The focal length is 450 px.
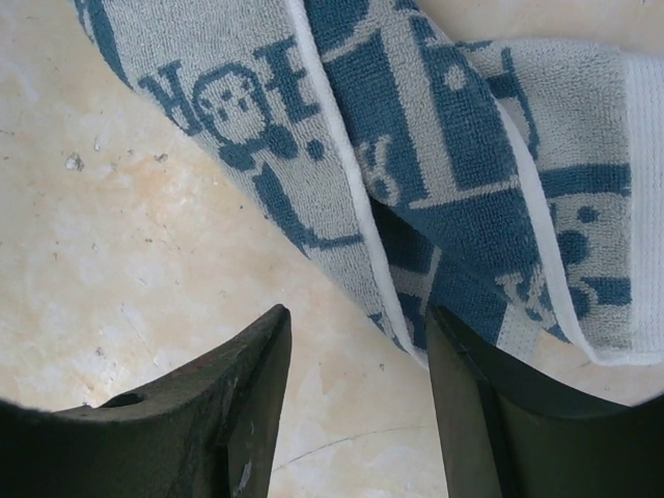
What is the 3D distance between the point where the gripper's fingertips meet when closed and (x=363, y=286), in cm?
1.8

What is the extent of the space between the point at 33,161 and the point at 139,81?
89 mm

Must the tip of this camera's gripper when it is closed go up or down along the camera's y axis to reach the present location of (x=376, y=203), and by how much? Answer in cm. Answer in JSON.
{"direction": "up", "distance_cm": 3.8}

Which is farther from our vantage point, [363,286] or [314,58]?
[363,286]

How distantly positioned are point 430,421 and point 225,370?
128mm

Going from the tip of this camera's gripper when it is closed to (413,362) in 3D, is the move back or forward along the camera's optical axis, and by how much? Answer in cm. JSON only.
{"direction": "forward", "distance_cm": 3.8}

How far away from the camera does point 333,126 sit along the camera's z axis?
0.490 feet

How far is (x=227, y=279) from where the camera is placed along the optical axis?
0.661 feet

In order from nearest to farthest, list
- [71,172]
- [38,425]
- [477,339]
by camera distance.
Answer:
[38,425] → [477,339] → [71,172]

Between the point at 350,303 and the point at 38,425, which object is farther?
the point at 350,303

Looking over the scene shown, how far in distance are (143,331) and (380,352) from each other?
11.2 cm

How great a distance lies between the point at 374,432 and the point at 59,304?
162 millimetres

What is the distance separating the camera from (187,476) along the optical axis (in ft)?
0.214

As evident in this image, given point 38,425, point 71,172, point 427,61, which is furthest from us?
point 71,172

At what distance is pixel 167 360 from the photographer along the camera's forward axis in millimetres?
218

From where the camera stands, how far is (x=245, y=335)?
4.61 inches

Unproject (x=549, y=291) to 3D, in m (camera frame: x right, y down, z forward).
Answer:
(0.071, 0.014, 0.141)

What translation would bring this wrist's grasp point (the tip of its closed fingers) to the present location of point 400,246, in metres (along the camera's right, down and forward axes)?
(0.017, -0.022, 0.020)

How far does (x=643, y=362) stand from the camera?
15.0 cm

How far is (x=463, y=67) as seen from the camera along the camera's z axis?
13.4 cm

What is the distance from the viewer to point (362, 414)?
19.7cm

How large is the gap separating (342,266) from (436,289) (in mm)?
38

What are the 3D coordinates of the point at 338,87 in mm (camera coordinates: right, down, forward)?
(3, -53, 147)

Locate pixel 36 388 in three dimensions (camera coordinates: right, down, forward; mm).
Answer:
(-151, 72, 242)

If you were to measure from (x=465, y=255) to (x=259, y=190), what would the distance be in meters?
0.077

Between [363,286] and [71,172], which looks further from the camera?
[71,172]

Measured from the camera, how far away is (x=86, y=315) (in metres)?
0.225
